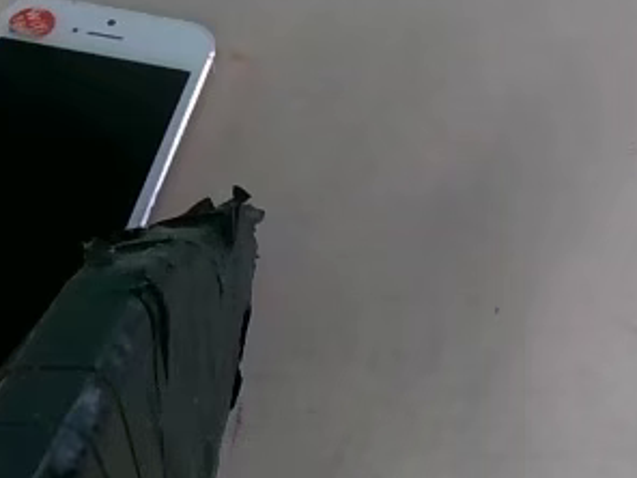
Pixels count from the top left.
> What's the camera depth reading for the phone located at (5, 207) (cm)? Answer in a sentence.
The phone located at (5, 207) is at a depth of 20 cm.
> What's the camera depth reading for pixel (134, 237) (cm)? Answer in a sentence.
Pixel (134, 237) is at a depth of 9 cm.
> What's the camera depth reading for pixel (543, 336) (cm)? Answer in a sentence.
Pixel (543, 336) is at a depth of 18 cm.
